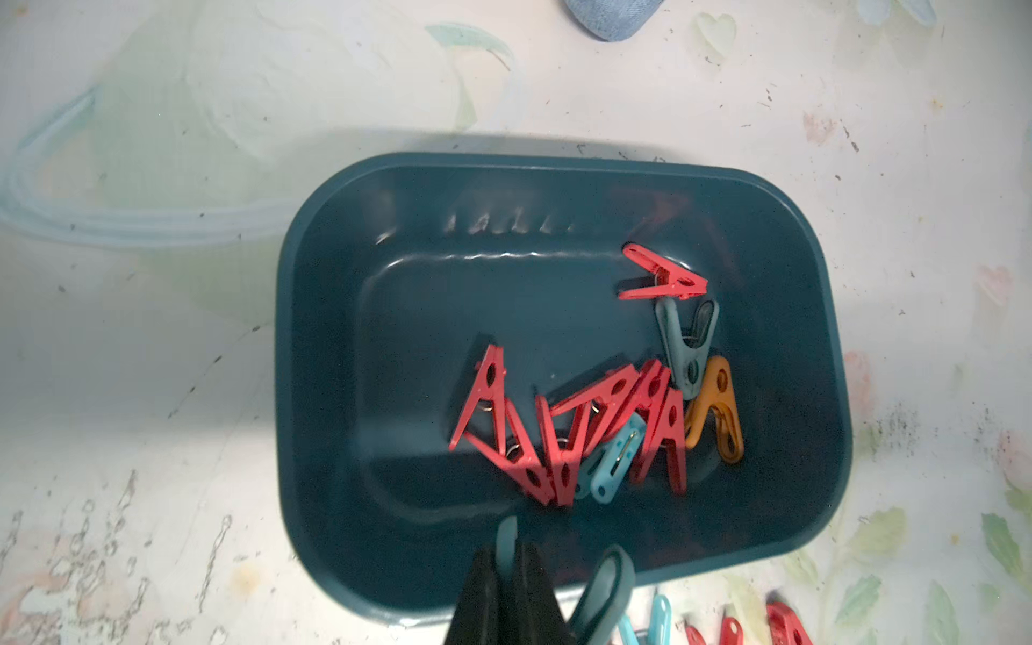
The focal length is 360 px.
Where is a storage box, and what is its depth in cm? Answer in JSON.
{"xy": [290, 357], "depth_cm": 12.7}
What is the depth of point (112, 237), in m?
0.18
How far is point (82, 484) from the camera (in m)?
0.17
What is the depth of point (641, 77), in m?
0.25
